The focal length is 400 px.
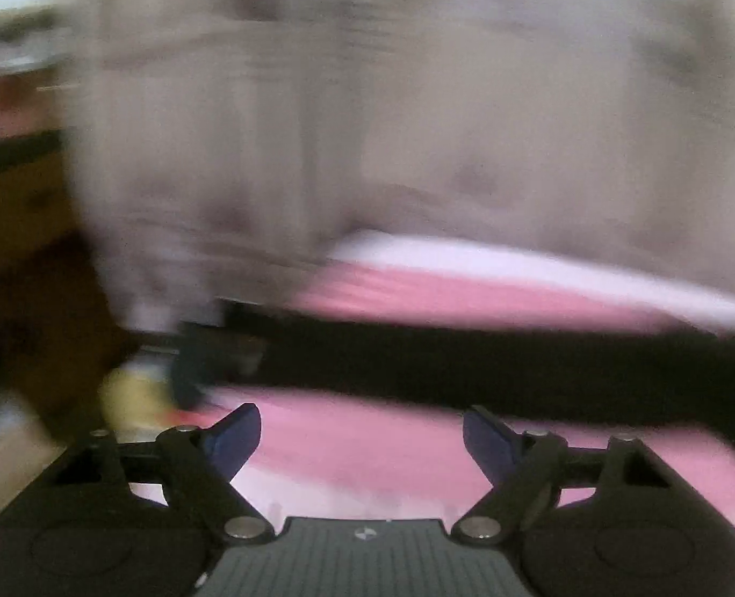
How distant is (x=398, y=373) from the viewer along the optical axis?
289 mm

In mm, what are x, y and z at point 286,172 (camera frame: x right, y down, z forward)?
(-99, -155, 464)

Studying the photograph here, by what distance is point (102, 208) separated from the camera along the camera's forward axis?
1.837 feet

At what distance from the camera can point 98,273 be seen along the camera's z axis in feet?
1.944

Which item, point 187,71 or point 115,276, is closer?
point 187,71

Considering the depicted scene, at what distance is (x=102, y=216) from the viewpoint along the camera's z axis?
56.5cm

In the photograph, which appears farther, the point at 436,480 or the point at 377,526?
the point at 436,480

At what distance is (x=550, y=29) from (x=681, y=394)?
409 millimetres

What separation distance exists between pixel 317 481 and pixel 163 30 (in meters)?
0.612

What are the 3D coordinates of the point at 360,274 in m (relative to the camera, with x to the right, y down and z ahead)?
(-0.007, -0.027, 0.435)

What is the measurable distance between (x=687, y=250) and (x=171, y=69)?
2.487ft

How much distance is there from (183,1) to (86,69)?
0.671ft

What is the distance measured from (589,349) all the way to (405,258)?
0.242 m

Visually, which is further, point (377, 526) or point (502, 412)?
point (502, 412)

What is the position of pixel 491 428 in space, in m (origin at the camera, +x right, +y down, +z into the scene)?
(0.039, 0.041, 0.116)

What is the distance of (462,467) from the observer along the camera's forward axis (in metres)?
0.213

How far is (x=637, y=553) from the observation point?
43 mm

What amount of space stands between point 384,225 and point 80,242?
1.674ft

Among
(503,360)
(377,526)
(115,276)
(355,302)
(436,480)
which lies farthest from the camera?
(115,276)

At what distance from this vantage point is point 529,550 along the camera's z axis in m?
0.051

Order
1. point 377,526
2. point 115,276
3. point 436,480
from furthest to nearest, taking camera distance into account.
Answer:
1. point 115,276
2. point 436,480
3. point 377,526

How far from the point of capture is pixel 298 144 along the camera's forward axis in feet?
1.448

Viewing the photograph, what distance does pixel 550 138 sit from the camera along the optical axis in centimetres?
42.2
